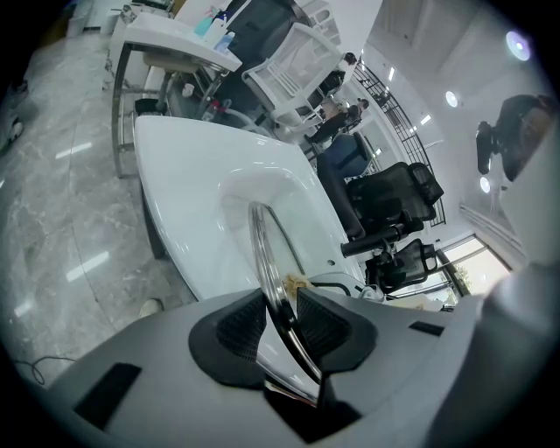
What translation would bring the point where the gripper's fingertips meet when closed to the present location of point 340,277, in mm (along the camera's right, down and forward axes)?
(100, 48, 107)

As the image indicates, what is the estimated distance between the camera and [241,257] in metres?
0.132

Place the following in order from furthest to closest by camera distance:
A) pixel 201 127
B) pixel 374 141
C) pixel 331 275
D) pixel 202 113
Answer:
pixel 374 141, pixel 202 113, pixel 331 275, pixel 201 127

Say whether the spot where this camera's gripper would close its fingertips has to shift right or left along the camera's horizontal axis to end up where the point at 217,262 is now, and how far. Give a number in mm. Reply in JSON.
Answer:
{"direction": "left", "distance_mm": 65}

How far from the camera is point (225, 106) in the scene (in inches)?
33.43

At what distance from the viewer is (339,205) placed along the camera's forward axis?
1.955 feet

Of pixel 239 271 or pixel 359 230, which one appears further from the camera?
pixel 359 230

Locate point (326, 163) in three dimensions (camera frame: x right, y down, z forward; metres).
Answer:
(0.264, -0.337, 0.705)

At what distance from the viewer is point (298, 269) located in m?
0.335

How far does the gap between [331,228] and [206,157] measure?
1.041ft

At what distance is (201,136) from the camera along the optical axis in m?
0.138

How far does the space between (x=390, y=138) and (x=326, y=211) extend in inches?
228.26

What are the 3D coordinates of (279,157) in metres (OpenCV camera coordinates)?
(-0.003, -0.143, 0.276)

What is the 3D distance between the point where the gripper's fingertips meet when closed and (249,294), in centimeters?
3.7

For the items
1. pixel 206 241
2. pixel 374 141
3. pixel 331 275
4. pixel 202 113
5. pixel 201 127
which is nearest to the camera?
pixel 206 241

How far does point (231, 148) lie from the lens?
0.174 m

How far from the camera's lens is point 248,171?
0.190 meters

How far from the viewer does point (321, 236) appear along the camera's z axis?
319 mm

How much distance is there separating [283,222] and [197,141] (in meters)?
0.252

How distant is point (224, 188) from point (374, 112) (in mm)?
6236

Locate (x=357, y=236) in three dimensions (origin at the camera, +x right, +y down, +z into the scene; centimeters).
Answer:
(43.0, 8.5, 68.2)

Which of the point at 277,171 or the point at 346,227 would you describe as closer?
the point at 277,171

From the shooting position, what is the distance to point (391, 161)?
3733mm

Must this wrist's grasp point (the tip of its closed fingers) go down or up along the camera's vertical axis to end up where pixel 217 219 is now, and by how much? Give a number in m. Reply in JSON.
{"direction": "up", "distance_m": 0.056}

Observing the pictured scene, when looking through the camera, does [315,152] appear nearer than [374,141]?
Yes

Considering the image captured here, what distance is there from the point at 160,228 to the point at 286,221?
27.4cm

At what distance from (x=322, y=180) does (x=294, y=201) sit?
41.4 cm
